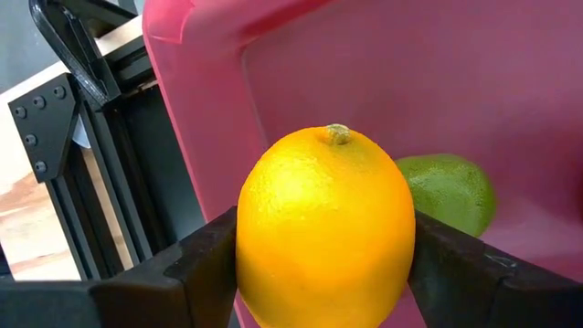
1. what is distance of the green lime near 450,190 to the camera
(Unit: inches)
The camera is 4.6 in from the green lime near 450,190.
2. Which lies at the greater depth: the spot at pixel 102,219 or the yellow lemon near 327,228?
The spot at pixel 102,219 is the farther one.
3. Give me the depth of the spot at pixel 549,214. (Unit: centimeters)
Around 14.1 cm.
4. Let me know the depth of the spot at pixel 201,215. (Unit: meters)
Its depth is about 0.204 m.
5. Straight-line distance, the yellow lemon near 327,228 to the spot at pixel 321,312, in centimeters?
The distance is about 2.2 cm.
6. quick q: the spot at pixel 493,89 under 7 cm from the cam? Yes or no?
no
